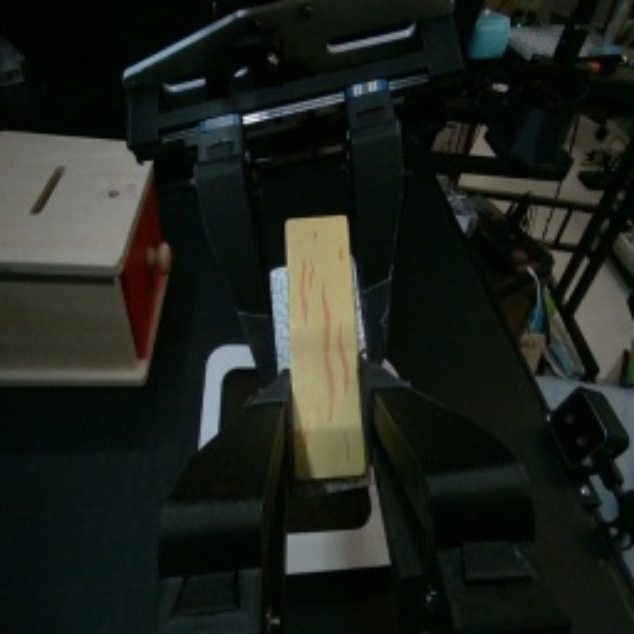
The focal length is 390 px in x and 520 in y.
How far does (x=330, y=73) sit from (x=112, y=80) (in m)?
0.676

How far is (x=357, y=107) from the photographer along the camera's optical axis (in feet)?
0.483

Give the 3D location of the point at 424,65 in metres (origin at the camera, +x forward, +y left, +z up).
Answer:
(0.150, -0.041, 0.074)

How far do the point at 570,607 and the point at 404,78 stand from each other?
290 millimetres

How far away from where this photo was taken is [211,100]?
15.1 cm

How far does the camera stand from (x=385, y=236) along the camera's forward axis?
152 millimetres

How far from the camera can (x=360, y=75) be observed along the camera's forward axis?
0.491 feet

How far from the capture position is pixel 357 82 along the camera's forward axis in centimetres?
14.9

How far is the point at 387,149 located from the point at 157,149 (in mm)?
90

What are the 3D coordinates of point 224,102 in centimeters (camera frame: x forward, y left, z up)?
(15.0, 3.6, 6.3)

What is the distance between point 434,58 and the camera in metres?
0.149

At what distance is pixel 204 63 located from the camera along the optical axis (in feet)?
0.475

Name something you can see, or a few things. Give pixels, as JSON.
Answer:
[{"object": "yellow block", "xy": [323, 340]}]

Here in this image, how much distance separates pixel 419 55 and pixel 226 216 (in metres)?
0.088

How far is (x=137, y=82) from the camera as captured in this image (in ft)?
0.482
